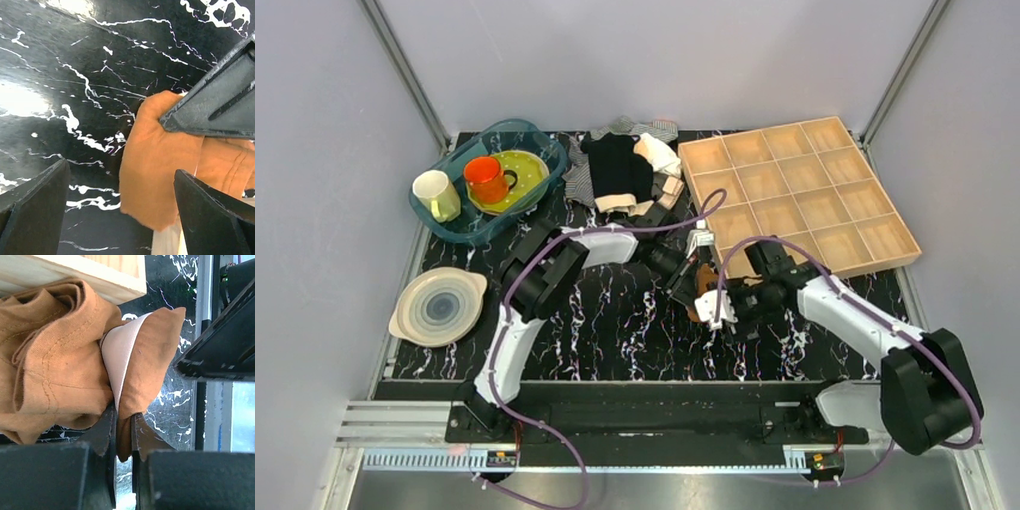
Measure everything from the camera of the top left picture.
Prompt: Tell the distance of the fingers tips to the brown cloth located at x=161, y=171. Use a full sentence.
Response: From the end effector fingertips to the brown cloth located at x=161, y=171 it is 3.3 centimeters.

